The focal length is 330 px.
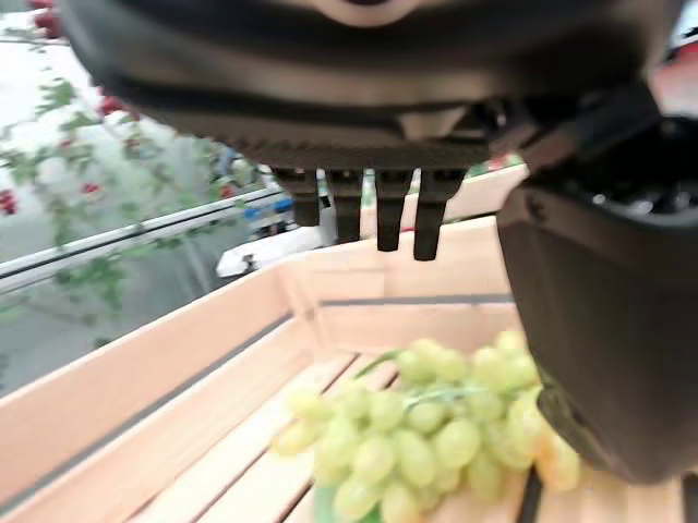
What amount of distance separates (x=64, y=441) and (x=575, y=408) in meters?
0.346

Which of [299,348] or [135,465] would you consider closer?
[135,465]

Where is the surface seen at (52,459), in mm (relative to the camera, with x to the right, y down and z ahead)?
(-238, 143, 244)

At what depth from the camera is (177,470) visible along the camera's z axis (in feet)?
0.974

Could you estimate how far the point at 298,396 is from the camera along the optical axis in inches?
9.23

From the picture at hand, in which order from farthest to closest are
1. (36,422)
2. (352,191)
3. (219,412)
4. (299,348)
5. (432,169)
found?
(299,348) → (219,412) → (36,422) → (352,191) → (432,169)

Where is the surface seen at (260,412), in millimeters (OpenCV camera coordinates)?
(-112, 148, 344)

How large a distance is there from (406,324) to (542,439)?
176 millimetres

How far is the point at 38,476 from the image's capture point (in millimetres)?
236

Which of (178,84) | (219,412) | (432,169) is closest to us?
(178,84)

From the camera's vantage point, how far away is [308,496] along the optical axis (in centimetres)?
22.0

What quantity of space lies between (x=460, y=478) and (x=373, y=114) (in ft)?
0.670

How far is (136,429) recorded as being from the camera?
0.283 meters

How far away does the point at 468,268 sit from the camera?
10.69 inches

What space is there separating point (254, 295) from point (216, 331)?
57 mm

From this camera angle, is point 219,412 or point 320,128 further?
point 219,412

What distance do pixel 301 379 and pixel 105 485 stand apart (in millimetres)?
183

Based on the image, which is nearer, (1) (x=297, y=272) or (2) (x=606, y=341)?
(2) (x=606, y=341)

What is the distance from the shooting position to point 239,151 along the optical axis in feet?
0.217

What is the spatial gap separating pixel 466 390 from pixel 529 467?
0.048 metres

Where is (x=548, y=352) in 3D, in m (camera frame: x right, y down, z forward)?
(0.045, 0.021, 0.083)

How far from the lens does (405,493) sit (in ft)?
0.606

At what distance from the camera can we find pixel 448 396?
7.78 inches
